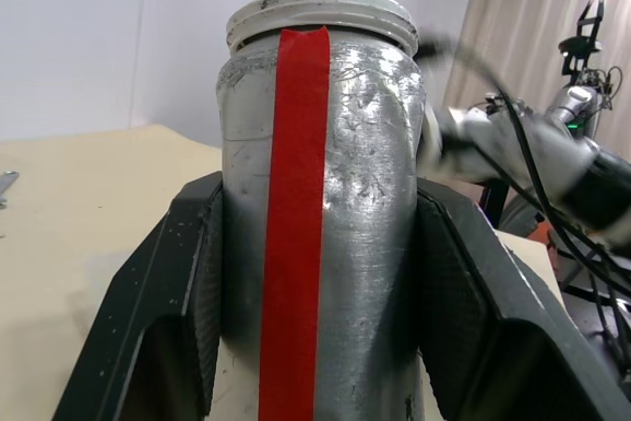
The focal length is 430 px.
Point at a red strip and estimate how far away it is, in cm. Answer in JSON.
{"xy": [295, 212], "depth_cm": 7.2}
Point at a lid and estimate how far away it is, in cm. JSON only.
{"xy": [319, 6], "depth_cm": 8.5}
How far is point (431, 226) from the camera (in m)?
0.076
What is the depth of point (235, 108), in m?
0.086
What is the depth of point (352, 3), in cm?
8.5
